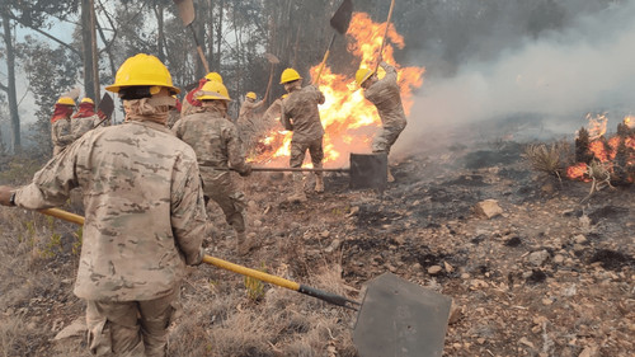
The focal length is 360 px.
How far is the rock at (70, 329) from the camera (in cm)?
305.7
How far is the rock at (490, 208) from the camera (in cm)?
477.0
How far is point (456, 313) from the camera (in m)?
2.934
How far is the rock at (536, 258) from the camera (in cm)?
360.2
